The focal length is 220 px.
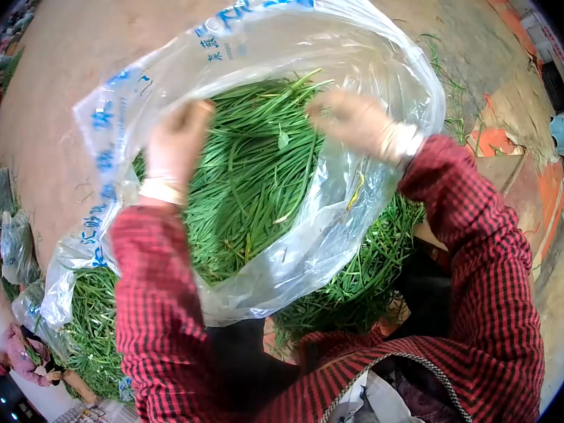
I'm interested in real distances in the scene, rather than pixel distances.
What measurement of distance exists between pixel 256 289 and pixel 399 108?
39.9 cm

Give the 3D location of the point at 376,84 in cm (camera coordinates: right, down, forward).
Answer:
(16.6, -22.1, 30.3)

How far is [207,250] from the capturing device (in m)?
0.425

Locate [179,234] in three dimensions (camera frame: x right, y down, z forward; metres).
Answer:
(-0.103, 0.023, 0.199)

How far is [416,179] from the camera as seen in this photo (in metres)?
0.212

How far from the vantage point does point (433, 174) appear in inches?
8.01

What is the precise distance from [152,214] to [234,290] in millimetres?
271

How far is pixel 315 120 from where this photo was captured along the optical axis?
28.1 cm

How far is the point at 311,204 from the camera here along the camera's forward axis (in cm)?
38.9

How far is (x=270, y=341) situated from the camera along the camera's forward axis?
2.140 ft

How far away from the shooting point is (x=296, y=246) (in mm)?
374

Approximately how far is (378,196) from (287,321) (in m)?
0.500

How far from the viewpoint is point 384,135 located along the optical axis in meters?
0.234

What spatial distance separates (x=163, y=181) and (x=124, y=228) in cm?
6.5

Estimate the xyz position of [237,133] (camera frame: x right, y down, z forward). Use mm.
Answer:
(-85, -151, 396)

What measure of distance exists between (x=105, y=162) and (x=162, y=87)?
0.209 meters

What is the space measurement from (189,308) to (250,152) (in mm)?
306

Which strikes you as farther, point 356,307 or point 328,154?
point 356,307

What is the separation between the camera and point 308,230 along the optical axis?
0.367 m
